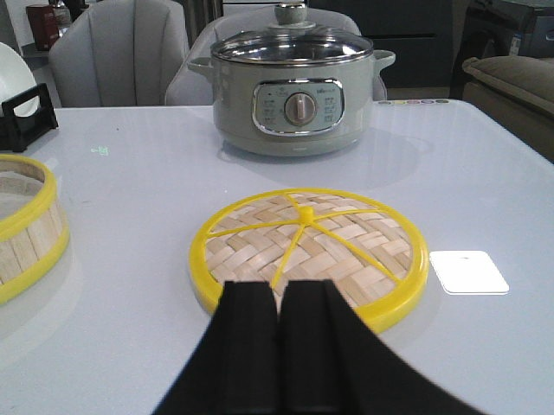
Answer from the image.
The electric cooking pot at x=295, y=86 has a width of 25.8 centimetres.
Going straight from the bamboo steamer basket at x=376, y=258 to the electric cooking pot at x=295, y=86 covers 26.7 centimetres.
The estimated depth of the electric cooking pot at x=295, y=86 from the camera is 53.7 centimetres.
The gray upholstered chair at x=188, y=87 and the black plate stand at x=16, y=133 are 37.5 centimetres apart.
